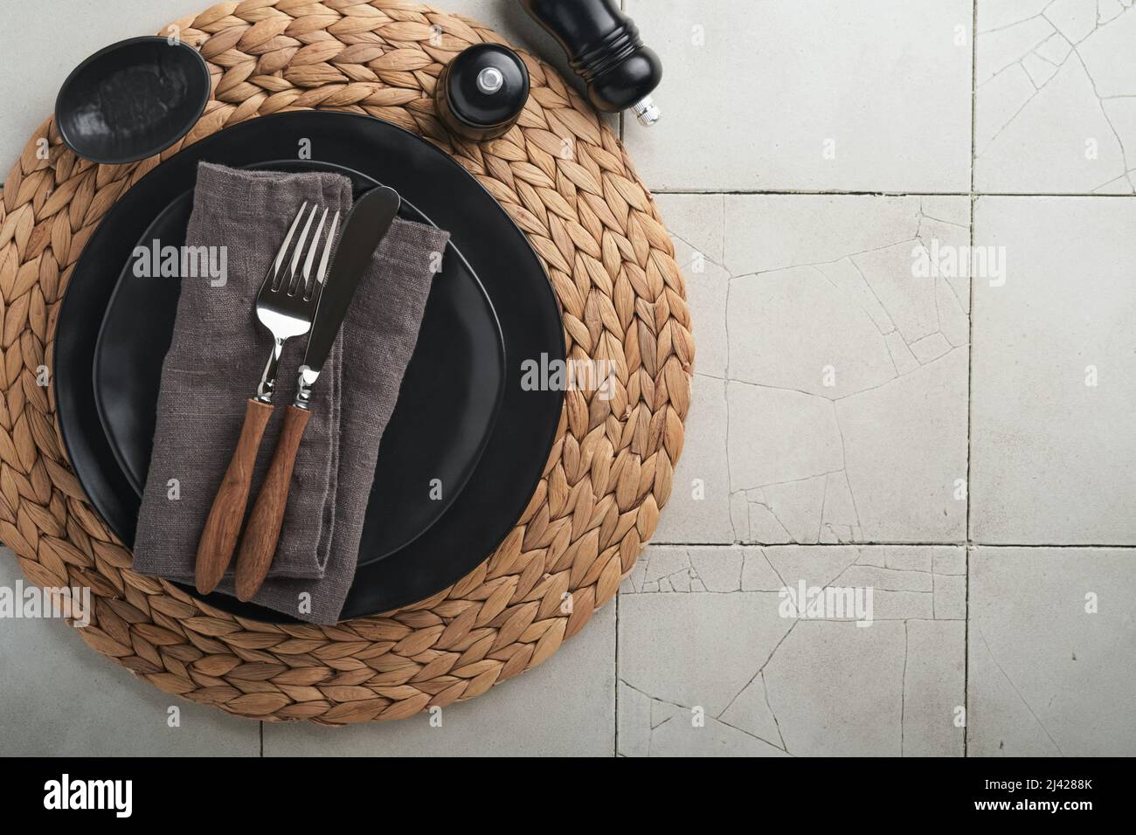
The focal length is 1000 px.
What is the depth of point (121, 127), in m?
0.540
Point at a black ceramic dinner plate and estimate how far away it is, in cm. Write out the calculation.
Pixel: (472, 238)
Edge pixels: (94, 234), (553, 430)
Span in the image = √((553 − 94)² + (430 − 234)²) = 499 px
Physical span ≈ 26.6 cm
Distance from the camera = focal length × physical span ÷ span in the image = 1000 × 26.6 ÷ 499 = 53.3 cm
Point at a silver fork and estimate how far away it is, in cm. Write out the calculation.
Pixel: (283, 325)
Edge pixels: (201, 591), (317, 206)
Span in the image = √((317 − 201)² + (591 − 206)²) = 402 px
Physical span ≈ 20.4 cm
Distance from the camera = focal length × physical span ÷ span in the image = 1000 × 20.4 ÷ 402 = 50.7 cm
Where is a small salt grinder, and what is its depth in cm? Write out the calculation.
Pixel: (481, 91)
Edge pixels: (453, 129), (512, 51)
Span in the image = √((512 − 453)² + (129 − 51)²) = 98 px
Physical span ≈ 5.2 cm
Distance from the camera = focal length × physical span ÷ span in the image = 1000 × 5.2 ÷ 98 = 53.1 cm
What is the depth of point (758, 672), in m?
0.637
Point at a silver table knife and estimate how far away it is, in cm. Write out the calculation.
Pixel: (315, 357)
Edge pixels: (237, 596), (383, 186)
Span in the image = √((383 − 237)² + (596 − 186)²) = 435 px
Physical span ≈ 21.9 cm
Distance from the camera = focal length × physical span ÷ span in the image = 1000 × 21.9 ÷ 435 = 50.3 cm
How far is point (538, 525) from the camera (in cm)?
57.8
